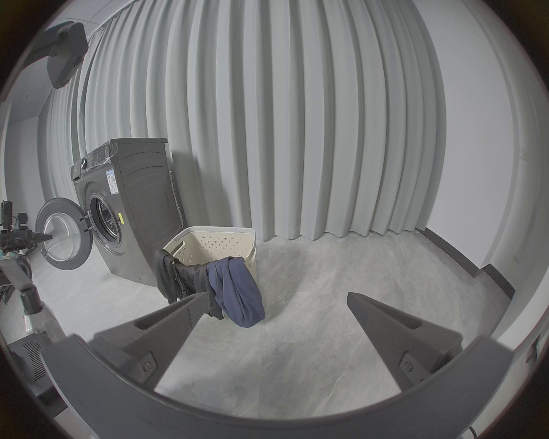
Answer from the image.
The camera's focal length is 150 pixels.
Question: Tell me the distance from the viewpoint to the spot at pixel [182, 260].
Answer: It's roughly 63.0 cm from the lens.

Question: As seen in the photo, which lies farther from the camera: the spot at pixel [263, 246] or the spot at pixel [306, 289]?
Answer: The spot at pixel [263, 246] is farther.

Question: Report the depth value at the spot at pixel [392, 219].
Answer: 114.9 cm, roughly.

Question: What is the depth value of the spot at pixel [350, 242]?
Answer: I'd estimate 113.8 cm.

